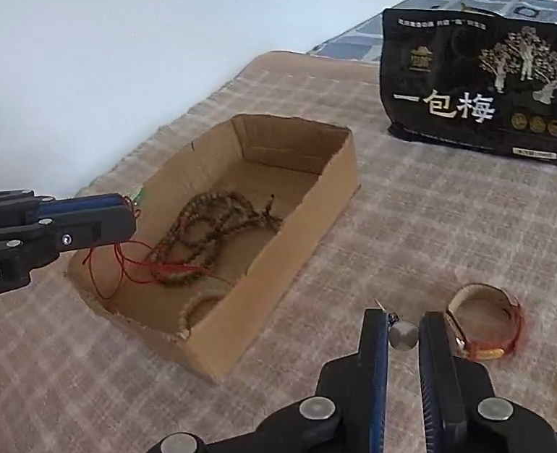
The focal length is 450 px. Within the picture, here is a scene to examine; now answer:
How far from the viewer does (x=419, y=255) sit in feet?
1.16

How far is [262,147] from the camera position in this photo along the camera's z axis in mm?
499

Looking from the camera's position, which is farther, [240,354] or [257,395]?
[240,354]

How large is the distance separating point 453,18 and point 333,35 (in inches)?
22.44

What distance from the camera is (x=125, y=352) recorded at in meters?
0.36

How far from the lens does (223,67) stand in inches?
28.83

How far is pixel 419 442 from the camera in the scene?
240 millimetres

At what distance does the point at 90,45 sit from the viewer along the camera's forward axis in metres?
0.54

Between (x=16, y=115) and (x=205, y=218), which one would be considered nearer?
(x=205, y=218)

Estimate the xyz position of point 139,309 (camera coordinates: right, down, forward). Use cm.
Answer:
(-12.9, 7.4, 38.6)

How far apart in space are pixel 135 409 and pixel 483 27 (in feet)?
1.51

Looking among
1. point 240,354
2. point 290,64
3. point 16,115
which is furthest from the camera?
point 290,64

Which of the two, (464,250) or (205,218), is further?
(205,218)

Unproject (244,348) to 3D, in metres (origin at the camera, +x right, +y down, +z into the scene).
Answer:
(-0.028, 0.091, 0.328)

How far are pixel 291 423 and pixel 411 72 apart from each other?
0.44 meters

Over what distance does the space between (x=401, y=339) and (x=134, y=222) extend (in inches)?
6.17

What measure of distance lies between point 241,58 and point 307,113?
0.782 ft

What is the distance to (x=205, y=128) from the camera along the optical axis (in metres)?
0.64

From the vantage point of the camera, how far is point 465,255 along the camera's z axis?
0.34m

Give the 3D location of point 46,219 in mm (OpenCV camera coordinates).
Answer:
(-117, -2, 201)

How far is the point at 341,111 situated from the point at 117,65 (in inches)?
13.09

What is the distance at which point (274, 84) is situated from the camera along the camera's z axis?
0.69 m

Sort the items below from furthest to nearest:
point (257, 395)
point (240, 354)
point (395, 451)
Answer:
point (240, 354) > point (257, 395) > point (395, 451)
